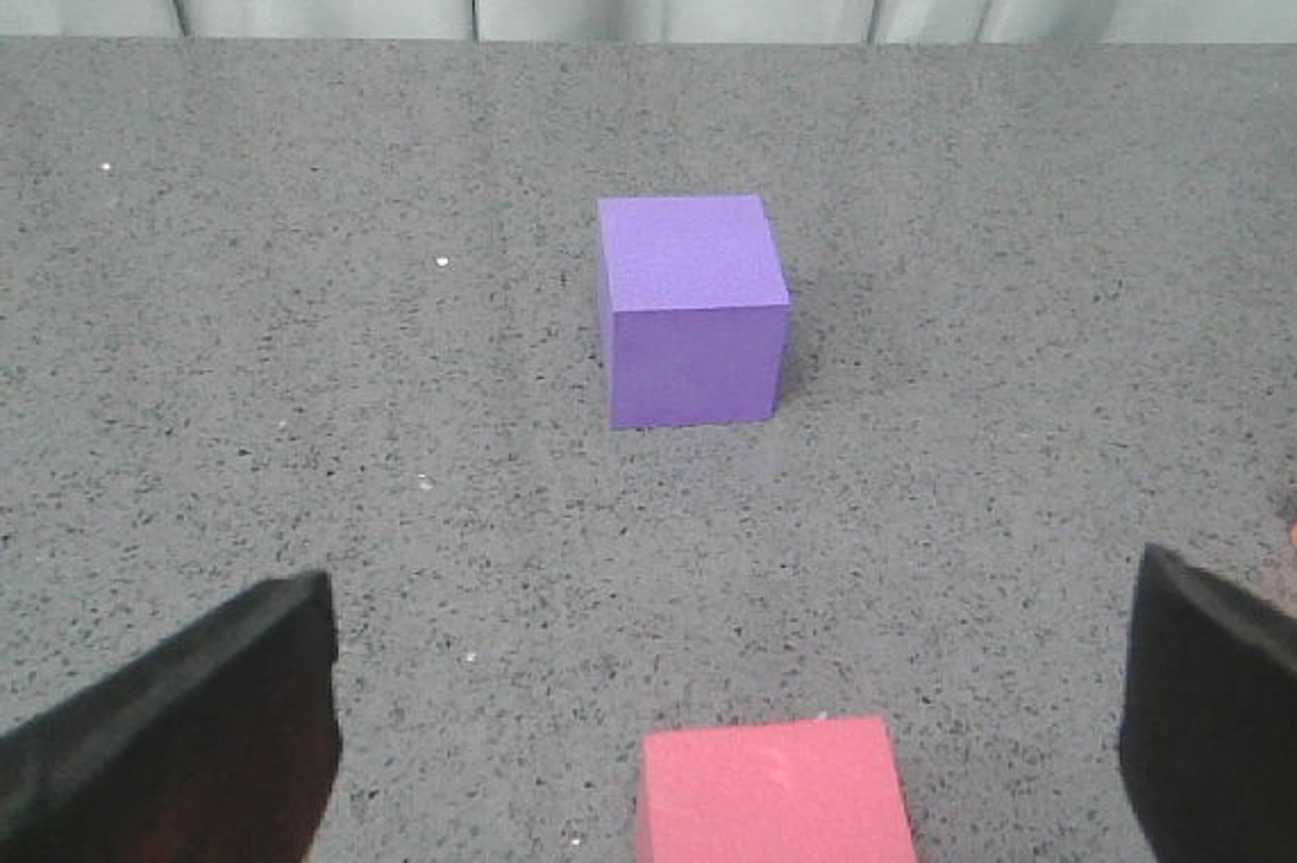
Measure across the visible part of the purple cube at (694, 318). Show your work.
Physical size ≈ 8.1 cm
Edge pixels: (692, 198), (697, 421)
Size in pixels = √((697 - 692)² + (421 - 198)²) = 223 px
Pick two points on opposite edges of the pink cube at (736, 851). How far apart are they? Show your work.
Physical size ≈ 6.2 cm
Edge pixels: (639, 853), (912, 849)
Size in pixels = √((912 - 639)² + (853 - 849)²) = 273 px
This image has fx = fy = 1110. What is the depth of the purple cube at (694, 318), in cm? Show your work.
Distance from the camera = focal length · physical size / size in pixels = 1110 · 8.1 / 223 = 40.3 cm
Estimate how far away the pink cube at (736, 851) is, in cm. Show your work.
Distance from the camera = focal length · physical size / size in pixels = 1110 · 6.2 / 273 = 25.2 cm
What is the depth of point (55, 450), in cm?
38.2
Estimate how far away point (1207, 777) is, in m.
0.087
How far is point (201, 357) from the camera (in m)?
0.416
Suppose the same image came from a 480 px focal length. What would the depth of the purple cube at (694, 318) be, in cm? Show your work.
Distance from the camera = focal length · physical size / size in pixels = 480 · 8.1 / 223 = 17.4 cm
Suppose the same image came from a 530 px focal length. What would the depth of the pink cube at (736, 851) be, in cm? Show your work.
Distance from the camera = focal length · physical size / size in pixels = 530 · 6.2 / 273 = 12.0 cm
